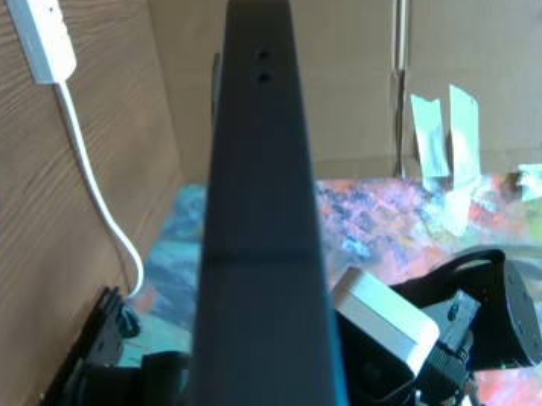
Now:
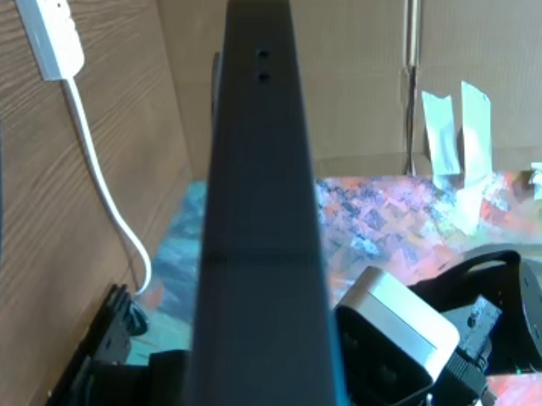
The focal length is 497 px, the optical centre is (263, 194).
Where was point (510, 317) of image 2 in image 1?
[494, 313]
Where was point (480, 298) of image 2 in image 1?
[459, 292]
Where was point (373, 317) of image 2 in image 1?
[354, 316]
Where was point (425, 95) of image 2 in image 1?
[414, 98]
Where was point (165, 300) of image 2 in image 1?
[157, 303]
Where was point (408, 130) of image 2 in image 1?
[398, 132]
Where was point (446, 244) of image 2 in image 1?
[436, 245]
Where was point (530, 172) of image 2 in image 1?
[518, 174]
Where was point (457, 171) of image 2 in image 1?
[446, 173]
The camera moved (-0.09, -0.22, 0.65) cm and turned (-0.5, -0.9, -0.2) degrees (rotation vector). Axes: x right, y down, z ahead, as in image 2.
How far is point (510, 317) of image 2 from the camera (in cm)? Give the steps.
Match in image 1: (494, 313)
Lens distortion: small
Without the rotation = (494, 313) rotated by (0.5, 0.9, 0.2) degrees = (503, 310)
Parallax in x = 503 - 510 = -7 px, too small to triangulate
Depth: about 24.6 cm
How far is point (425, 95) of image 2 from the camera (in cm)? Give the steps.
Match in image 1: (414, 98)
Lens distortion: small
Without the rotation = (414, 98) rotated by (0.5, 0.9, 0.2) degrees = (423, 94)
Parallax in x = 423 - 425 = -2 px, too small to triangulate
Depth: about 89.1 cm
